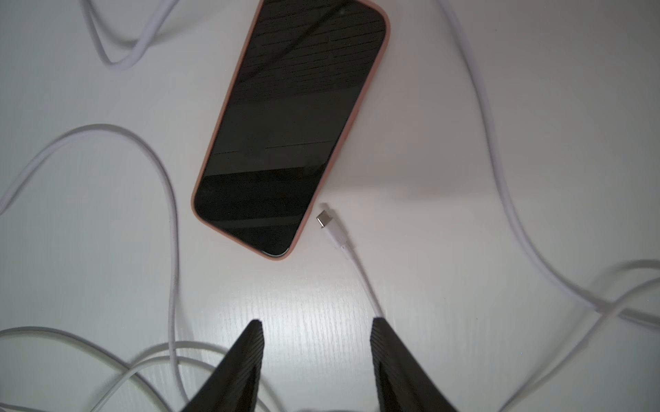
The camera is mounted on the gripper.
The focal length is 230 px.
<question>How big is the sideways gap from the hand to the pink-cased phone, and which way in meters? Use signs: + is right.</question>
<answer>-0.022</answer>
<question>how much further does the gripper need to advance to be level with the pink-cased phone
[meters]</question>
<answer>0.084</answer>
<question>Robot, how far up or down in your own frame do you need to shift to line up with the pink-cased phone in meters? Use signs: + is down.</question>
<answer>-0.064</answer>
